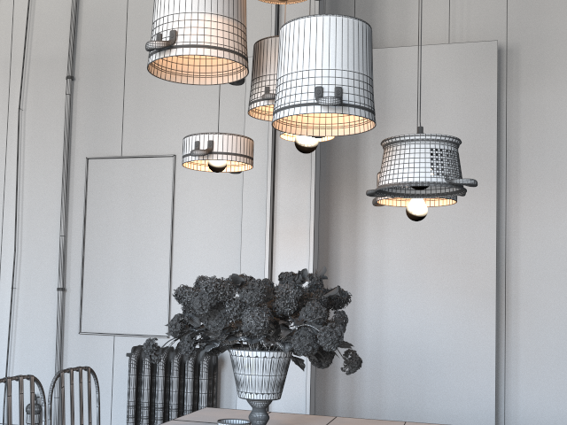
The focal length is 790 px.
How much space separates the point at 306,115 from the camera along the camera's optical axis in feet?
8.31

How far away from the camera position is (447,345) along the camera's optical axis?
499 centimetres

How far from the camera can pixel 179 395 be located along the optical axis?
17.3 ft

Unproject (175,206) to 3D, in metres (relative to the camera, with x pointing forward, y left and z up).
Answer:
(5.69, 0.78, 0.04)

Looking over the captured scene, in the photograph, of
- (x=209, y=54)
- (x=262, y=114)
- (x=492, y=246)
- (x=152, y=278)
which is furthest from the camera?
(x=152, y=278)

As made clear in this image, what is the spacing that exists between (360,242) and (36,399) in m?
2.68

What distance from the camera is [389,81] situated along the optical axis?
527 centimetres

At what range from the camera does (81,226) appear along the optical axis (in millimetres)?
5839

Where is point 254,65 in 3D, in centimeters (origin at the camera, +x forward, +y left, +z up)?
(342, 13, 63)

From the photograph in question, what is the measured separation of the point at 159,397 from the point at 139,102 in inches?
86.0

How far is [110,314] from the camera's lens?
5697 mm

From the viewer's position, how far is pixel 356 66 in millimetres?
2289

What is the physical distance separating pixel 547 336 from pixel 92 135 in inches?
138

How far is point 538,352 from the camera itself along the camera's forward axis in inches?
198

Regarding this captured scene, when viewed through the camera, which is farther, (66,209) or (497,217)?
(66,209)

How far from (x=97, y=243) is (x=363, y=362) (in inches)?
84.9

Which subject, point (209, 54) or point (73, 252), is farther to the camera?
point (73, 252)

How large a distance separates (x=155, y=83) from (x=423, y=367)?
110 inches

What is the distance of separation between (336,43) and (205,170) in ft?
5.04

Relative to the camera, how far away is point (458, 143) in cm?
259

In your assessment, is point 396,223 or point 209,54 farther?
point 396,223

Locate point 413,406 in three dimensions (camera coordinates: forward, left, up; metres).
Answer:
(4.99, -0.82, -1.23)

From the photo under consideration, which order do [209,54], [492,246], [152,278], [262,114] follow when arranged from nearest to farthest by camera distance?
1. [209,54]
2. [262,114]
3. [492,246]
4. [152,278]
